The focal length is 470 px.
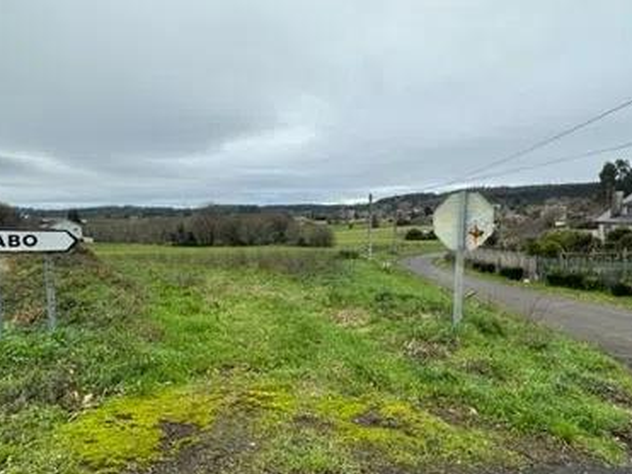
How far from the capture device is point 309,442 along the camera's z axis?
10.8 feet

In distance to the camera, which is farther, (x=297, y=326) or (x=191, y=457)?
(x=297, y=326)

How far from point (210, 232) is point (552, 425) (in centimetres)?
5213

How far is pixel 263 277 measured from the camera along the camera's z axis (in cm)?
2144

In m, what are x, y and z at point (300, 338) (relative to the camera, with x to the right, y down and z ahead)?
(-0.23, 1.51, 6.86)

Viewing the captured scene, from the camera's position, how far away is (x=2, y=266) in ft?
63.9

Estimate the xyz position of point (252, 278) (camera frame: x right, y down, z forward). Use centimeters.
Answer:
(-273, 186, 2023)

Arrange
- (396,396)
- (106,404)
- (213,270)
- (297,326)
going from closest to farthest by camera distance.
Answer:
(106,404), (396,396), (297,326), (213,270)

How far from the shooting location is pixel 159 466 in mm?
2863

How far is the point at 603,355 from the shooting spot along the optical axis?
25.4 feet

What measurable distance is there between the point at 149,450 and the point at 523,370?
459 cm

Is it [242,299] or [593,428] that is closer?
[593,428]

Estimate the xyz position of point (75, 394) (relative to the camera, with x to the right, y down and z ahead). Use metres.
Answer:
(-2.03, 1.34, 3.89)

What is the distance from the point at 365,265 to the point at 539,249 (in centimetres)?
1371

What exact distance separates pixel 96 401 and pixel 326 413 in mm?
1916

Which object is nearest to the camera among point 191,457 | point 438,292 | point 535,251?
point 191,457

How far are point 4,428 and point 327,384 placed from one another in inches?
108

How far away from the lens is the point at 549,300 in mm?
18423

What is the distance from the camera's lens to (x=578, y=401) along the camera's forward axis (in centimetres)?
477

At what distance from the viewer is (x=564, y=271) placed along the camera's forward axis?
78.0 feet

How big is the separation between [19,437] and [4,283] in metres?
12.1

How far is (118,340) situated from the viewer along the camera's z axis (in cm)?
562

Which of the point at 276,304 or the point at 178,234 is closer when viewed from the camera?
the point at 276,304
